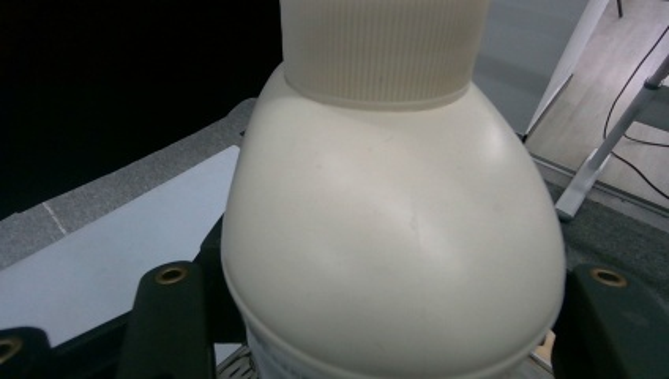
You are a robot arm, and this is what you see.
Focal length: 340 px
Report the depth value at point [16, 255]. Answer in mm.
1105 millimetres
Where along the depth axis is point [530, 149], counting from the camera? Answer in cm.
151.3 centimetres
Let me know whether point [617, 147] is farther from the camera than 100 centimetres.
yes
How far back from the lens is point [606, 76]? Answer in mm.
1997 millimetres
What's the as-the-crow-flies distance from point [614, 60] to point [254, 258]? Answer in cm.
285.7 centimetres
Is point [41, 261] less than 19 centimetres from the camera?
no
